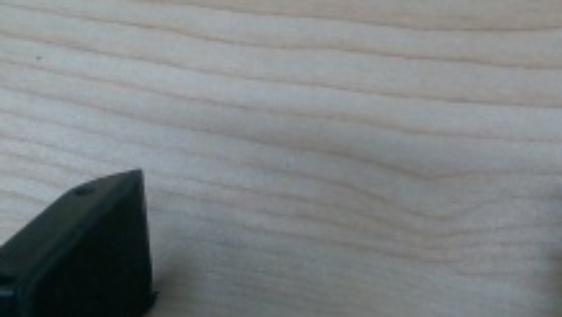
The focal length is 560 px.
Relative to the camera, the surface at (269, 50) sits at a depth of 13 cm.
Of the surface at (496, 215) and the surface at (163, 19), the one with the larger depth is the surface at (163, 19).
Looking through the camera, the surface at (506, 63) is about 12 cm away.
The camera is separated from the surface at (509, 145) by 11 cm.
